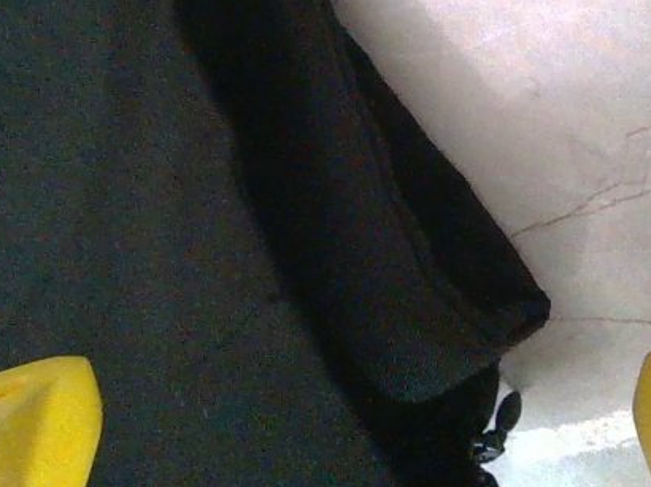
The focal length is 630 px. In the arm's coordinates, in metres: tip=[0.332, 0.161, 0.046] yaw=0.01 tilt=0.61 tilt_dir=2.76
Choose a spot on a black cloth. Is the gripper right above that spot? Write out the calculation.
Black cloth: pixel (134, 159)
Going straight down, the gripper lands at: (423, 332)
Offset right in the image ~ -0.071 m
Offset up in the image ~ 0.023 m
Image right, in the arm's axes = (cos(yaw), sin(yaw)) = (cos(0.01), sin(0.01)) = (1.000, 0.010)
Image up, in the arm's axes = (-sin(yaw), cos(yaw)) = (-0.010, 1.000)
Move = offset right * image right + offset up * image up = -0.071 * (1.000, 0.010) + 0.023 * (-0.010, 1.000) = (-0.071, 0.022) m
New position = tip + move = (0.332, 0.161) + (-0.071, 0.022) = (0.261, 0.183) m
Length of the move = sqrt((-0.071)**2 + 0.022**2) = 0.074 m
Lined up (within 0.02 m)? 0.074 >= 0.02, so no
